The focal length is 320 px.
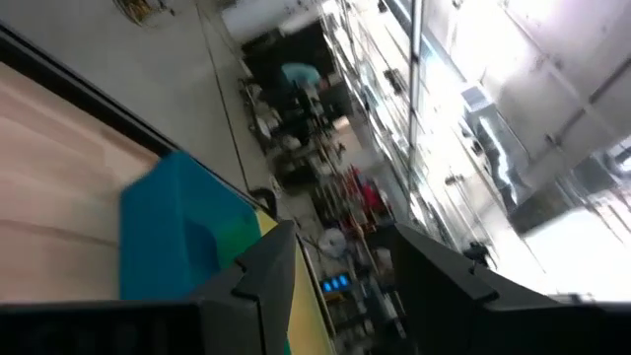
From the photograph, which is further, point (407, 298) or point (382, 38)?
point (382, 38)

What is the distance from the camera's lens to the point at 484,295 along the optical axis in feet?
0.20

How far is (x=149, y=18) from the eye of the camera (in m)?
2.59

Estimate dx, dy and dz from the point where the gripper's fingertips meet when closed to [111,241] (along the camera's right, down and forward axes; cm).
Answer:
(-17.2, 2.8, 13.9)

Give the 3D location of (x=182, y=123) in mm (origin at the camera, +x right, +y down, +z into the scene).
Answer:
(-970, -409, 2281)

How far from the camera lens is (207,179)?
382 millimetres

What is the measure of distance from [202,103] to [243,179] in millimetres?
761

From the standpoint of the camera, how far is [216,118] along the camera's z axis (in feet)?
9.48

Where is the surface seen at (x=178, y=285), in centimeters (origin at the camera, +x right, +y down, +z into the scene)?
(-11.2, 8.4, 25.5)

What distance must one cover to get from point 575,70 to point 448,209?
2.32 metres

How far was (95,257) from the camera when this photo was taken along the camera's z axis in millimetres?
225

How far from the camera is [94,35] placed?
184.7cm

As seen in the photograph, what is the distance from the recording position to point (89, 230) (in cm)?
23.1

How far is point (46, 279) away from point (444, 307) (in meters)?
0.23

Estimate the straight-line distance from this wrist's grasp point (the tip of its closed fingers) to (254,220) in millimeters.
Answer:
385

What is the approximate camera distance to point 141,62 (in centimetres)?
217.6

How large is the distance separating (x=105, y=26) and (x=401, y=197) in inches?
148.66

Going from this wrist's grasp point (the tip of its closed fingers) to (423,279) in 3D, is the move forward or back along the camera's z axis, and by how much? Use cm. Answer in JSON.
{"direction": "back", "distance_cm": 2.9}

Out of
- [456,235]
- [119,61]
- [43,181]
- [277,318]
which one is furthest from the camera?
[456,235]

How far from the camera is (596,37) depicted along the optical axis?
2.10m

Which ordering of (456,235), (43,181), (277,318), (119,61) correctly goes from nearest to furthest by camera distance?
(277,318) → (43,181) → (119,61) → (456,235)

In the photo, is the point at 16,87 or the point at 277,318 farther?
the point at 16,87

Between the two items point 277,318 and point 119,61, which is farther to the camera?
point 119,61

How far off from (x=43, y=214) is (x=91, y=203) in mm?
37

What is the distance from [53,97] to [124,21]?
99.57 inches

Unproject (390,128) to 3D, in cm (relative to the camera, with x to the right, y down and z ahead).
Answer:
(103.7, -74.2, 455.3)

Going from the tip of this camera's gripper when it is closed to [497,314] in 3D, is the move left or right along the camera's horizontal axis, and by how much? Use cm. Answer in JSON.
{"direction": "right", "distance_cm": 2.1}
